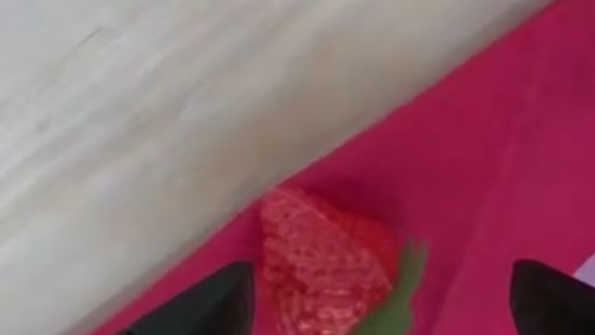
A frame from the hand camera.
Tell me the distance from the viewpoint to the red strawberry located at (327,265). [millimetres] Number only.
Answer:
111
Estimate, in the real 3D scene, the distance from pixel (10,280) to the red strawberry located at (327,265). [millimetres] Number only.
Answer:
76
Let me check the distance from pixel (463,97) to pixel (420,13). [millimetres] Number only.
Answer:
22
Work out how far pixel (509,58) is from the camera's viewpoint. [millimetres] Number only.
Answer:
121
